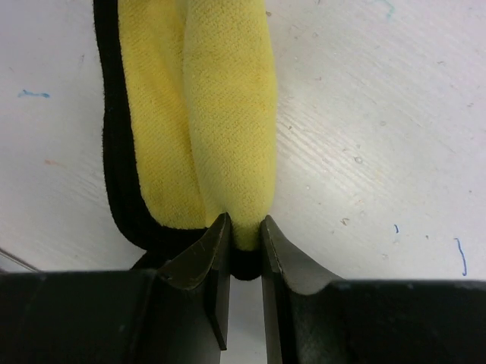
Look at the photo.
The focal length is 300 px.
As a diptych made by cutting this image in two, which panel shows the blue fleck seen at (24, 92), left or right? left
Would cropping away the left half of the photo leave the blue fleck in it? no
